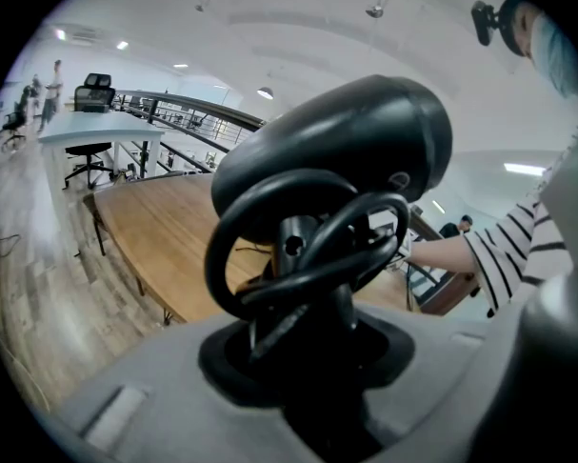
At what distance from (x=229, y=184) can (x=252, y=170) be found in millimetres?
20

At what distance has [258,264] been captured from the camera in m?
0.29

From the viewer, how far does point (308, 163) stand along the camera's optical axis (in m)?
0.07

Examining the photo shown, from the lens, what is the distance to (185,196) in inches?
13.72

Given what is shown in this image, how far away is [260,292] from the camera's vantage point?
0.202ft

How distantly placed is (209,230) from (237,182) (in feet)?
0.88

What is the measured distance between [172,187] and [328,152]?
470 millimetres

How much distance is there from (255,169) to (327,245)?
0.178 feet

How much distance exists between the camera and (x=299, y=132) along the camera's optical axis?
61 millimetres

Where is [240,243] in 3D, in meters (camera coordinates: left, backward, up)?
(0.110, -0.318, -0.027)

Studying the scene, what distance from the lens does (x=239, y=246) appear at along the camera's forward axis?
30.9cm

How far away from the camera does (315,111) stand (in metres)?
0.06

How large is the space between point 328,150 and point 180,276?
0.843ft

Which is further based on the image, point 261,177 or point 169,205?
point 169,205

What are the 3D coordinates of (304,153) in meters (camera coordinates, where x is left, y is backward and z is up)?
(-0.007, -0.063, 0.037)

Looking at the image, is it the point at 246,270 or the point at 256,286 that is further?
the point at 246,270

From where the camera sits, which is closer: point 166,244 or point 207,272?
point 207,272

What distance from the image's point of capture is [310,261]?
0.204ft

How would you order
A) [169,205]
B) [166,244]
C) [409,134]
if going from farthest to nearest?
[169,205] → [166,244] → [409,134]

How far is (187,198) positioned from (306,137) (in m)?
0.41

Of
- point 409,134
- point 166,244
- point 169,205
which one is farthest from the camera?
point 169,205

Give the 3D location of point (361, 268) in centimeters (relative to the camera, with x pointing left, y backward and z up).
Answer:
(-3.1, -5.7, -1.6)

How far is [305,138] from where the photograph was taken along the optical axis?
0.06 meters
